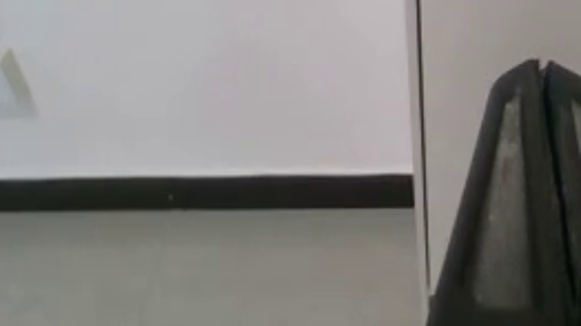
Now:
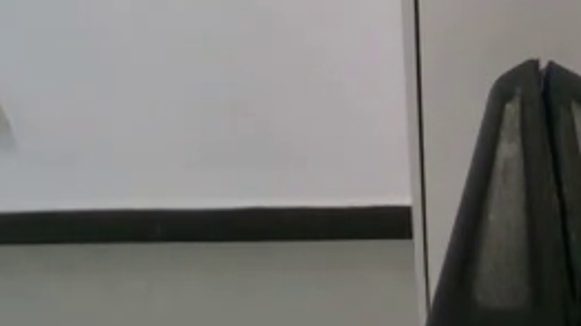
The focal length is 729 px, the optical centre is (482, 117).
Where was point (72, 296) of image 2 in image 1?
[89, 258]
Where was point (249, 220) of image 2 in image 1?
[258, 188]
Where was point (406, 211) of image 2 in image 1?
[408, 181]
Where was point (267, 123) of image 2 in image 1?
[275, 92]
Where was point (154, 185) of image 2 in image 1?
[168, 153]
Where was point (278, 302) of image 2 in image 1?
[285, 265]
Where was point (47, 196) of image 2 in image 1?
[66, 163]
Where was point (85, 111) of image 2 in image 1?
[104, 80]
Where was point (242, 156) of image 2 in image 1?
[252, 124]
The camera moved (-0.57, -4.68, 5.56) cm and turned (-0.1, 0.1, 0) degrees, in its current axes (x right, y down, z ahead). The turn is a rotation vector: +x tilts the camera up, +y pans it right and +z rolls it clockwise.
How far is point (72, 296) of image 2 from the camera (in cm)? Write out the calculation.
Match in image 1: (89, 258)
Lens distortion: small
Without the rotation = (89, 258) rotated by (0.1, -0.1, 0) degrees = (87, 257)
Parallax in y = 257 - 296 = -39 px
Pixels from centre = 257 - 117 = 140 px
Depth = (focal length · move down - pixels from centre · move ahead) / parallax = (729 · (-4.68) - 140 · 5.56) / (-39) = (-3411.72 - 778.4) / (-39) = -4190.12 / (-39) = 107.4 cm
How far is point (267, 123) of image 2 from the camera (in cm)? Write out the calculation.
Match in image 1: (275, 92)
Lens distortion: small
Without the rotation = (275, 92) rotated by (0.1, -0.1, 0) degrees = (274, 91)
Parallax in y = 91 - 123 = -32 px
Pixels from centre = 91 - 117 = -26 px
Depth = (focal length · move down - pixels from centre · move ahead) / parallax = (729 · (-4.68) - (-26) · 5.56) / (-32) = (-3411.72 - (-144.56)) / (-32) = -3267.16 / (-32) = 102.1 cm
